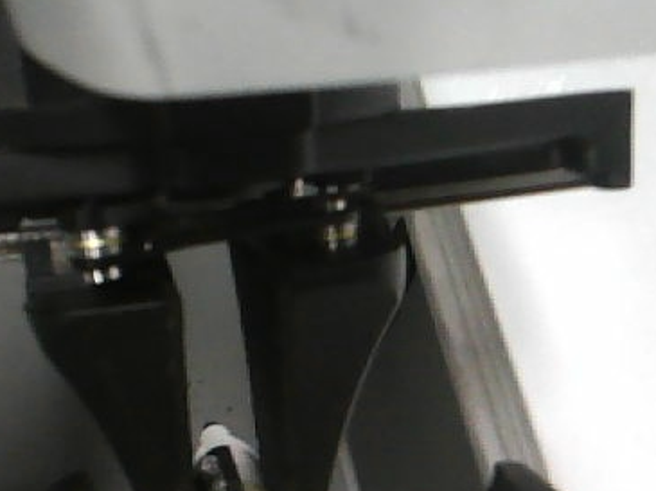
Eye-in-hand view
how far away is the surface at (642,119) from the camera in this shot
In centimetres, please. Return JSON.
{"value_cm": 29.4}

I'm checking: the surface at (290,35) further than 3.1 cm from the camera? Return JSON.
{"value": true}

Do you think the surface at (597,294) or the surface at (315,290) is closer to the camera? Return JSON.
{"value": "surface at (315,290)"}

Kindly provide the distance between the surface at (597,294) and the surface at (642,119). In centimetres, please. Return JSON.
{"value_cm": 5.9}

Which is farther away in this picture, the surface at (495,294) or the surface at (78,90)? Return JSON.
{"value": "surface at (495,294)"}

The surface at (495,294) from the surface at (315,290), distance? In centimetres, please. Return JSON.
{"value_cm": 16.5}

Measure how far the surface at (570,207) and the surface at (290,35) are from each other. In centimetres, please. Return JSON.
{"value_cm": 23.9}

